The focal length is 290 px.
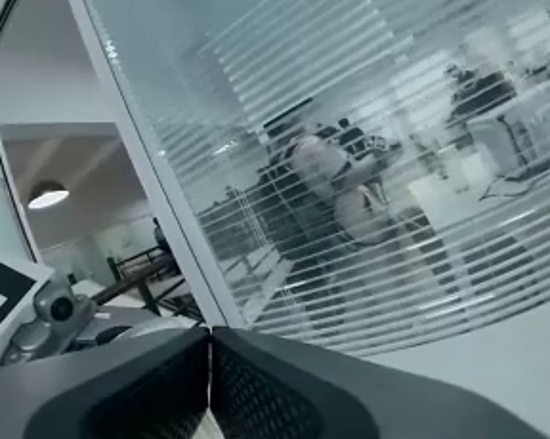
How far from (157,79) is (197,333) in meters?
0.618

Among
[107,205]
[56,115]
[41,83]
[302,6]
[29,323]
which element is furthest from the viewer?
[107,205]

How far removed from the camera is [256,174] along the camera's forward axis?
0.550 meters

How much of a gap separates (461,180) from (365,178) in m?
0.154

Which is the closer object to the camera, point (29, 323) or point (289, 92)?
point (29, 323)

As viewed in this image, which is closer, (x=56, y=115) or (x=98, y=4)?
(x=98, y=4)

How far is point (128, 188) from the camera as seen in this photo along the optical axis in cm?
402.2

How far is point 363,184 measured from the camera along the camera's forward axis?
488 mm

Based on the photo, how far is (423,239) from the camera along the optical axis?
0.474 metres

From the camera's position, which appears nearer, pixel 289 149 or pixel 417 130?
pixel 417 130

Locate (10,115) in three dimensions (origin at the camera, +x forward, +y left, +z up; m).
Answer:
(1.132, 1.481, 0.570)

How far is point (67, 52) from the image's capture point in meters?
1.129

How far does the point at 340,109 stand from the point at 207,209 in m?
0.336

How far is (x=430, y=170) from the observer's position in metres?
0.444

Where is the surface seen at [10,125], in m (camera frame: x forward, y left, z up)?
(1.148, 1.488, 0.517)

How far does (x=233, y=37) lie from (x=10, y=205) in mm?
1230

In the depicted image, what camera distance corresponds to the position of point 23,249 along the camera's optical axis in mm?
963

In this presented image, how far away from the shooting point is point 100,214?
13.041 feet

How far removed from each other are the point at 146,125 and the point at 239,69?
257mm

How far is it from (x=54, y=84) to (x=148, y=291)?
4.888 feet

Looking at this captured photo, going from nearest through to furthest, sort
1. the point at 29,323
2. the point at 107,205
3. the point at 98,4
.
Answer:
1. the point at 29,323
2. the point at 98,4
3. the point at 107,205

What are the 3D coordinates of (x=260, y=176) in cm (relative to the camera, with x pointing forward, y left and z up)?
(54.7, 2.6, 8.2)

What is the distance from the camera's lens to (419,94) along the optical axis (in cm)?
41.9
